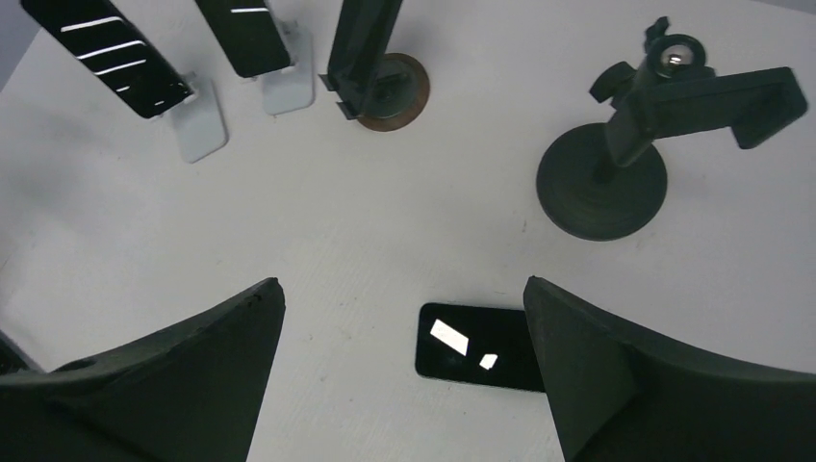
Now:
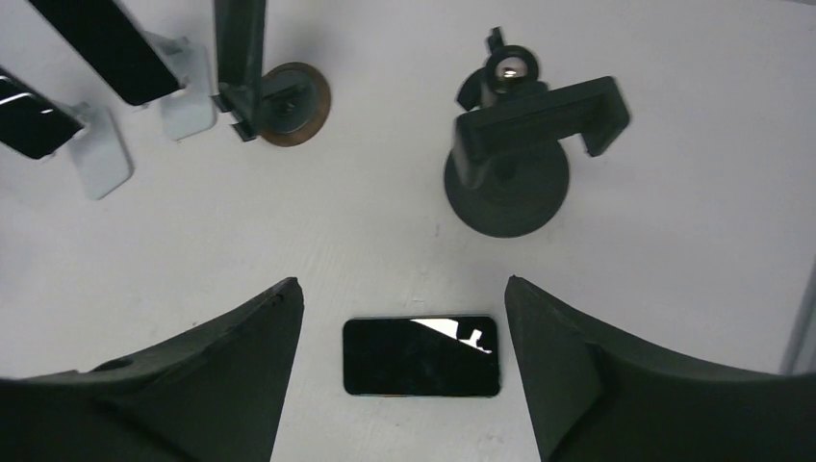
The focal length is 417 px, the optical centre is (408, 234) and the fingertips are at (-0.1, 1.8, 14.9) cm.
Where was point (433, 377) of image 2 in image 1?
[507, 369]
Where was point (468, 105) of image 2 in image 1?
[601, 97]
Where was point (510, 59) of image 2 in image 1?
[676, 46]
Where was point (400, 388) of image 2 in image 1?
[471, 375]
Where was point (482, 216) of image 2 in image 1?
[574, 216]
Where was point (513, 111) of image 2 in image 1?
[688, 88]
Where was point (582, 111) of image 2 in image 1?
[751, 100]
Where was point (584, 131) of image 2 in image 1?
[736, 125]
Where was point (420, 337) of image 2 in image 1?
[498, 327]
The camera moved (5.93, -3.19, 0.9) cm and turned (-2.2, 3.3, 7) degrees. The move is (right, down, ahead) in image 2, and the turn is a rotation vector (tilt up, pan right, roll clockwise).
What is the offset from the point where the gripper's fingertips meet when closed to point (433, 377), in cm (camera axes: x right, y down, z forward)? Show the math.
Same point in image 1: (507, 369)
Lens distortion: small
With the camera's turn undone = (507, 369) rotated by (2.2, -3.3, -7) degrees = (495, 339)
Parallax in x = 495 − 433 = 62 px
Pixels from centre = 495 − 408 = 87 px
Depth = (focal length × move right − pixels from centre × move ahead) ÷ parallax = (417 × 5.93 − 87 × 0.9) ÷ 62 = (2472.81 − 78.3) ÷ 62 = 2394.51 ÷ 62 = 38.6 cm
Right of the camera = (x − centre x) × depth ÷ focal length = (433 − 408) × 38.6 ÷ 417 = 2.3 cm
Down from the camera = (y − centre y) × depth ÷ focal length = (377 − 234) × 38.6 ÷ 417 = 13.2 cm
From the fingertips = (right, down, depth) − fingertips = (2.3, 13.2, 38.6) − (-0.1, 1.8, 14.9) = (2.4, 11.4, 23.7) cm
Would closing now pinch that exact spot? no
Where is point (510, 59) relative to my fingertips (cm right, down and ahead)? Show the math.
Same point in image 1: (676, 46)
Lens distortion: small
With the camera's turn undone = (676, 46) rotated by (2.2, -3.3, -7) degrees = (623, 3)
Parallax in x = 623 − 510 = 113 px
Pixels from centre = 623 − 408 = 215 px
Depth = (focal length × move right − pixels from centre × move ahead) ÷ parallax = (417 × 5.93 − 215 × 0.9) ÷ 113 = (2472.81 − 193.5) ÷ 113 = 2279.31 ÷ 113 = 20.2 cm
Right of the camera = (x − centre x) × depth ÷ focal length = (510 − 408) × 20.2 ÷ 417 = 4.9 cm
Down from the camera = (y − centre y) × depth ÷ focal length = (59 − 234) × 20.2 ÷ 417 = -8.5 cm
From the fingertips = (right, down, depth) − fingertips = (4.9, -8.5, 20.2) − (-0.1, 1.8, 14.9) = (5.0, -10.3, 5.3) cm
Would closing now pinch that exact spot? no
